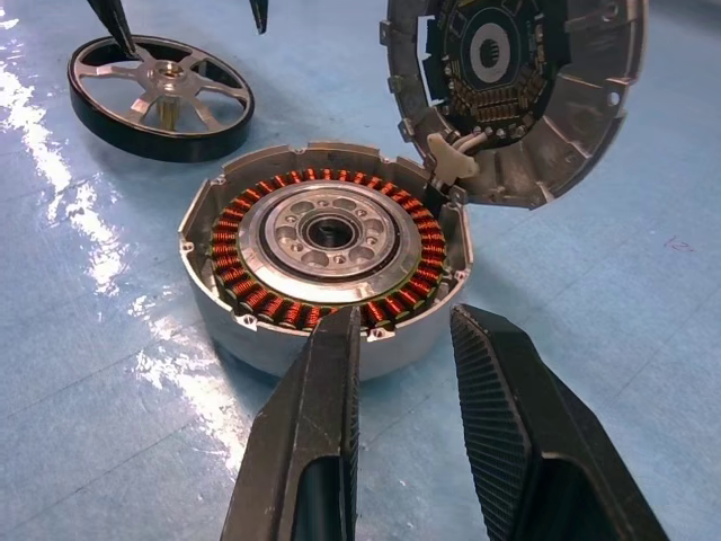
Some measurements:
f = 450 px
the point at 67,455 range from camera	4.9 inches
Euclidean distance the point at 130,445 to the point at 222,151	5.8 inches
sensor-to-point at 301,267 distance	5.5 inches
closer: the point at 130,445 or the point at 222,151	The point at 130,445
Distance (the point at 156,507, the point at 301,267)	3.0 inches
the point at 696,280 depth value	7.5 inches
